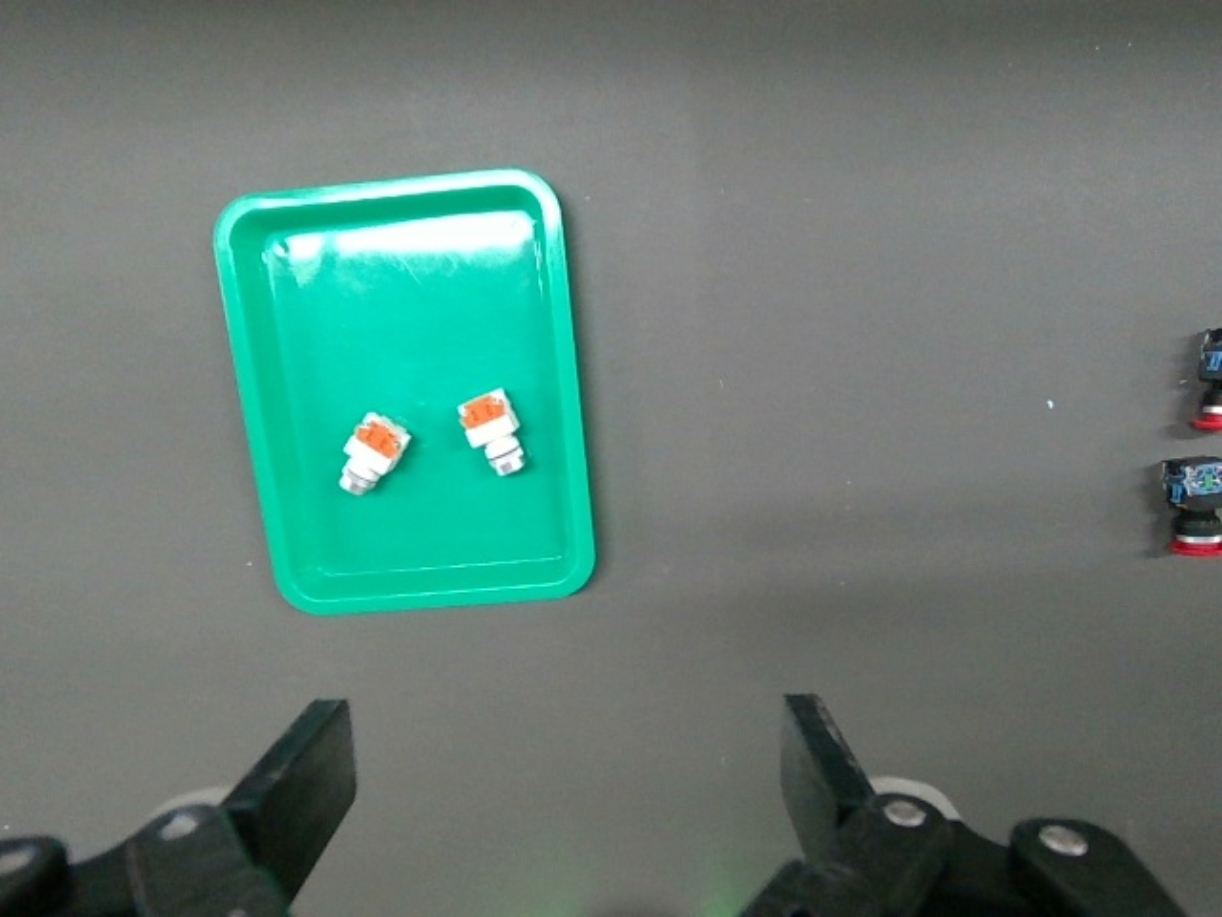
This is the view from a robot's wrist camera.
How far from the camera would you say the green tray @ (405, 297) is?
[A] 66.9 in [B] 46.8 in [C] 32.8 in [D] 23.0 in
[D]

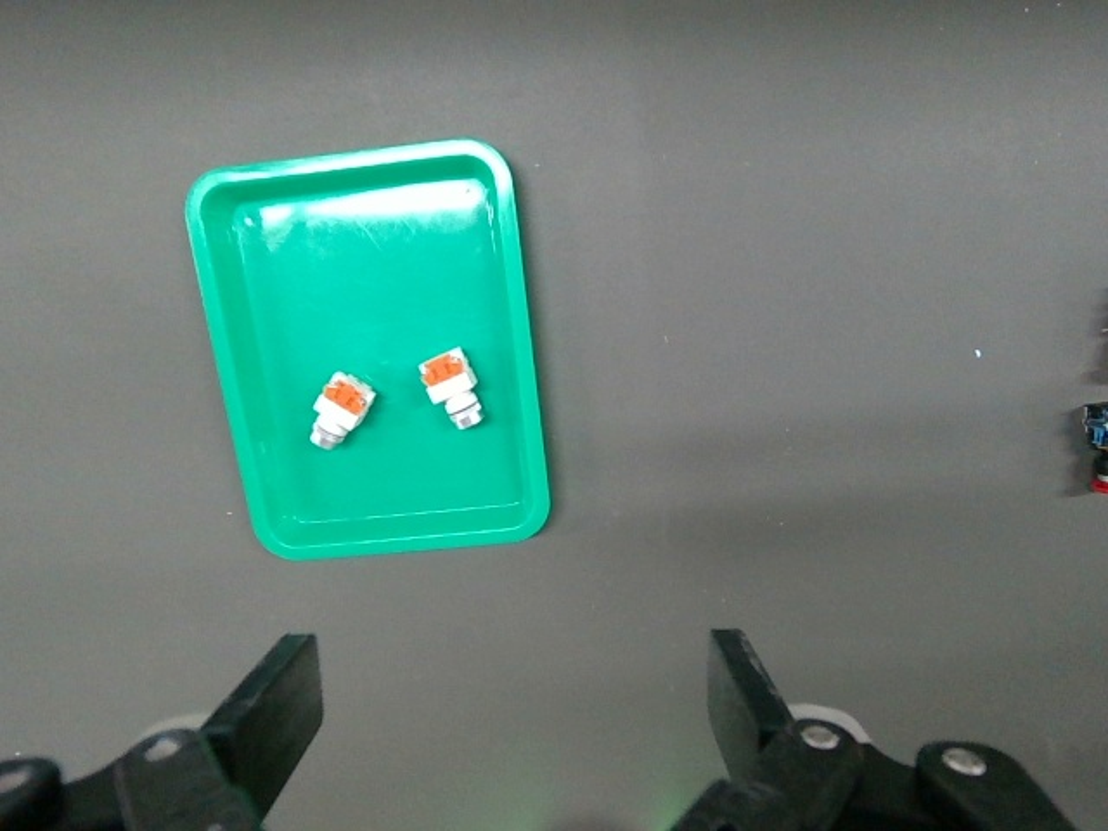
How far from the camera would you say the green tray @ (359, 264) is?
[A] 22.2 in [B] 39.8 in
[A]

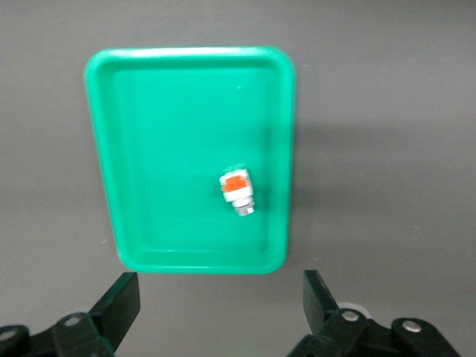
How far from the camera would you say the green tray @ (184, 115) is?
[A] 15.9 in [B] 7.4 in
[A]

